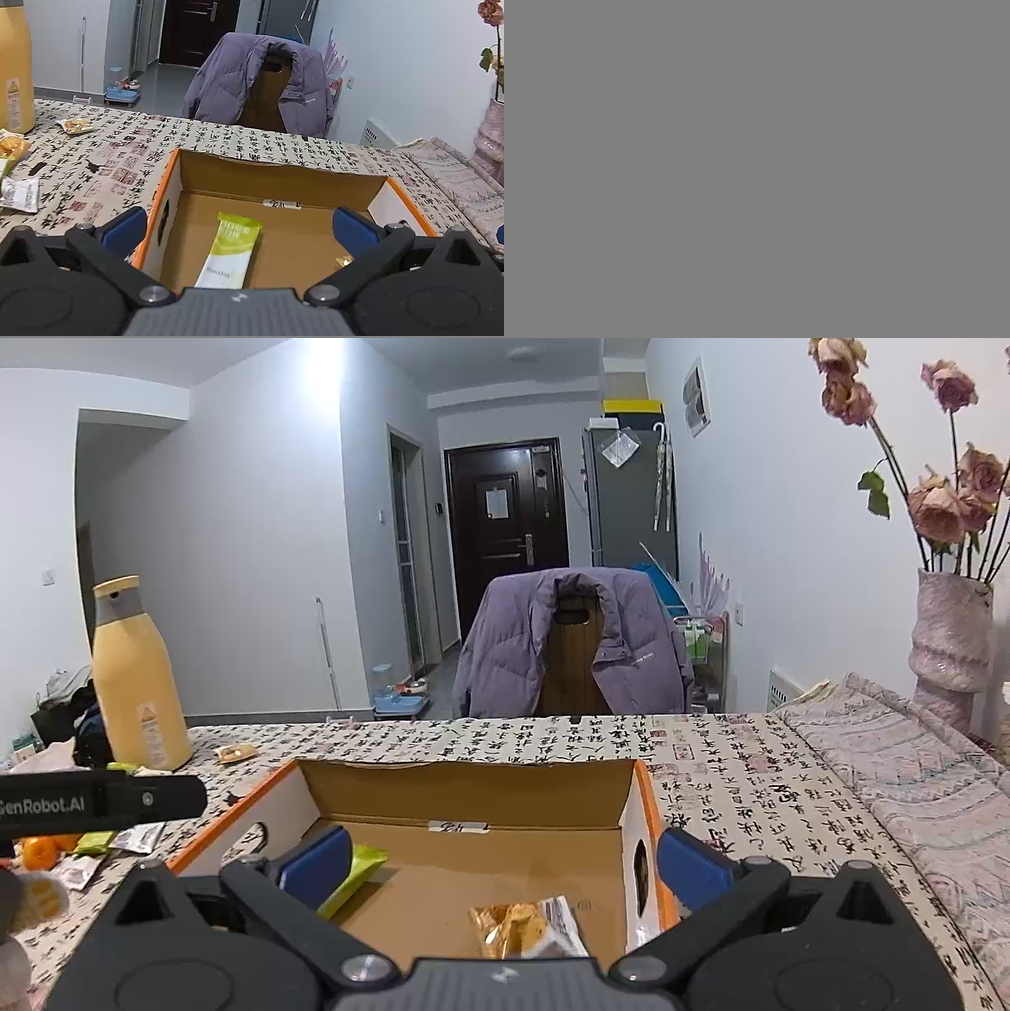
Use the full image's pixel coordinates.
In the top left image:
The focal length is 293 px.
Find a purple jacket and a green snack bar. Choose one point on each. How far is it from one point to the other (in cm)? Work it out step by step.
Purple jacket: at (221, 80), depth ≈ 116.5 cm
Green snack bar: at (231, 248), depth ≈ 30.2 cm
Gap across the image ≈ 35.8 cm
Depth gap = 116.5 − 30.2 = 86.3 cm
Straight-line distance = √(gap across the image² + depth gap²) = √(35.8² + 86.3²) = 93.4 cm
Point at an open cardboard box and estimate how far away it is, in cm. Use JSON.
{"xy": [284, 169], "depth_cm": 40.3}
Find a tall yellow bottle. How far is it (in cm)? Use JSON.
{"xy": [1, 57], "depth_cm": 36.9}
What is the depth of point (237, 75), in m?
1.162
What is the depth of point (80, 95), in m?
2.563
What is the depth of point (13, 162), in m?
0.365
